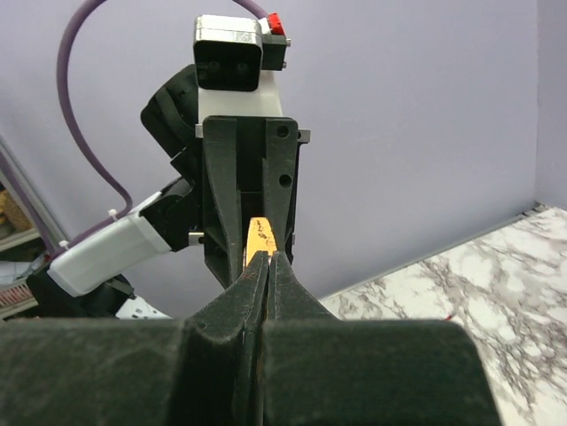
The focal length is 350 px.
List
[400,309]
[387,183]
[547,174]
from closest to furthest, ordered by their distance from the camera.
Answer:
[400,309] → [387,183] → [547,174]

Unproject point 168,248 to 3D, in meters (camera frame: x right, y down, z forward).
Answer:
(-0.130, 0.038, 0.386)

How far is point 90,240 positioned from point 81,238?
0.157 feet

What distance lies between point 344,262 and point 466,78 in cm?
47.5

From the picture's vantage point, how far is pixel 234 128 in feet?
0.722

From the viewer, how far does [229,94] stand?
239mm

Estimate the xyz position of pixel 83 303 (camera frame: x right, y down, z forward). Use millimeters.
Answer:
(-261, 115, 446)

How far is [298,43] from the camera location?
2.016 feet

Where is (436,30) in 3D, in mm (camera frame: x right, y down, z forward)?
(292, -357, 668)

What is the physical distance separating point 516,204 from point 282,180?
89.1 centimetres

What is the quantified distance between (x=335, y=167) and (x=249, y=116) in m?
0.513

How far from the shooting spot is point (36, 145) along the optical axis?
58.0 cm

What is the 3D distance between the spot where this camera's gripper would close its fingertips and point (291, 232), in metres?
0.086

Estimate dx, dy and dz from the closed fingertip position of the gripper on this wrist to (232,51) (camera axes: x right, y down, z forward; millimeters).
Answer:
(-26, -118, 60)

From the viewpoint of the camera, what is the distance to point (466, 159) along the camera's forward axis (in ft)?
2.620

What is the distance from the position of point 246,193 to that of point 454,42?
2.168ft

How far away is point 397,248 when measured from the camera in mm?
849

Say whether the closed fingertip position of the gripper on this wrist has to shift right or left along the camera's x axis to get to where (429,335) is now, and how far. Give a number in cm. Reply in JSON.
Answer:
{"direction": "right", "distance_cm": 2.0}

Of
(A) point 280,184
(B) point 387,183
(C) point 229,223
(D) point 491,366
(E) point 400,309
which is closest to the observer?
(C) point 229,223

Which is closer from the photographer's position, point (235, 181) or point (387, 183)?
point (235, 181)

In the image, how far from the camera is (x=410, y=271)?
791 mm

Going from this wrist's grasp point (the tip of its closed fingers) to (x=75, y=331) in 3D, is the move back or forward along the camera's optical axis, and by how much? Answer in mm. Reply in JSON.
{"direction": "back", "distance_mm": 115}

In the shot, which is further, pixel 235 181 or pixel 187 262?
pixel 187 262

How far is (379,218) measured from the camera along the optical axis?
80.3cm

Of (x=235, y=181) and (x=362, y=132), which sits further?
(x=362, y=132)

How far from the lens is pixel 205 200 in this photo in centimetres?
23.5

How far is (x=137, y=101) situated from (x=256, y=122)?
0.449 m
